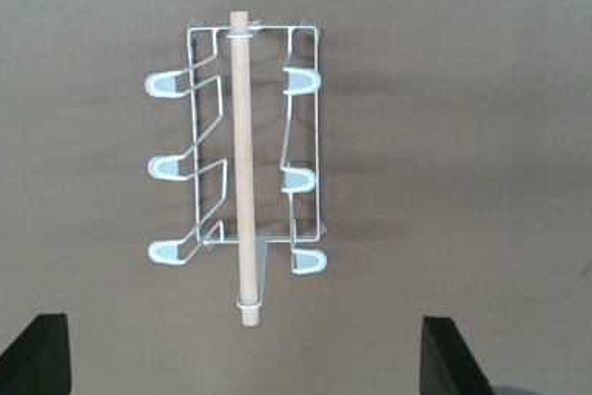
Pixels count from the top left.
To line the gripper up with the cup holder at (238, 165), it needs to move 2.4cm left.
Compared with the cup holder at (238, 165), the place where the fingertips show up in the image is lower.
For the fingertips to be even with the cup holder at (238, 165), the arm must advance 29.8cm.
